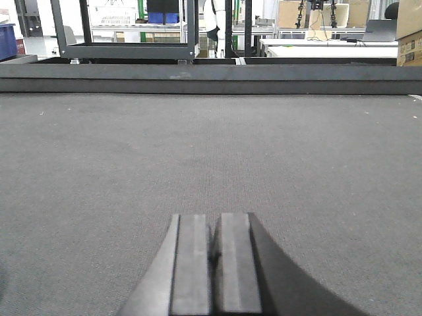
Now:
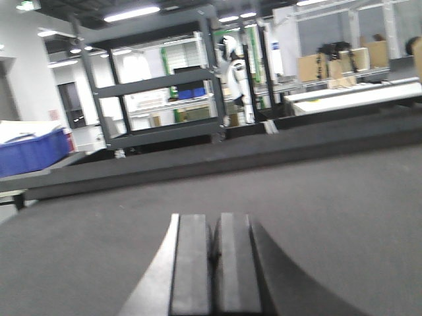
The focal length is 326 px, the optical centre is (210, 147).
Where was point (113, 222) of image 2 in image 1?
[58, 123]
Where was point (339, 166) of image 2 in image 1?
[303, 103]
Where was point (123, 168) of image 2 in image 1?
[76, 73]
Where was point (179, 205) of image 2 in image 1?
[135, 116]
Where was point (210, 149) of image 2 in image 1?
[175, 67]
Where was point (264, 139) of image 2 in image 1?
[234, 67]
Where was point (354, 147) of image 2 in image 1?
[321, 88]
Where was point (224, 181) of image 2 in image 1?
[186, 102]
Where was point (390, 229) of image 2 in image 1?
[344, 159]
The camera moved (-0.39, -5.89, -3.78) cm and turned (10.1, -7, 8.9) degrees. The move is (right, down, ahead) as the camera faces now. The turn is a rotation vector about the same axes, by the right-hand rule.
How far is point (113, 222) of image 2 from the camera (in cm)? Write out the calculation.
In image 1: (58, 123)
Lens distortion: small
Corrected for the turn = (58, 123) rotated by (-10.1, 7, -8.9) degrees = (106, 200)
Parallax in y = 200 - 222 = -22 px
Pixels from centre = 200 - 147 = 53 px
Depth = (focal length * move down - pixels from centre * move ahead) / parallax = (326 * (-5.89) - 53 * (-3.78)) / (-22) = (-1920.14 - (-200.34)) / (-22) = -1719.8 / (-22) = 78.2 cm
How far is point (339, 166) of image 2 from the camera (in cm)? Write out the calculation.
In image 1: (303, 103)
Lens distortion: small
Corrected for the turn = (303, 103) rotated by (-10.1, 7, -8.9) degrees = (343, 143)
Parallax in y = 143 - 166 = -23 px
Pixels from centre = 143 - 147 = -4 px
Depth = (focal length * move down - pixels from centre * move ahead) / parallax = (326 * (-5.89) - (-4) * (-3.78)) / (-23) = (-1920.14 - 15.12) / (-23) = -1935.26 / (-23) = 84.1 cm
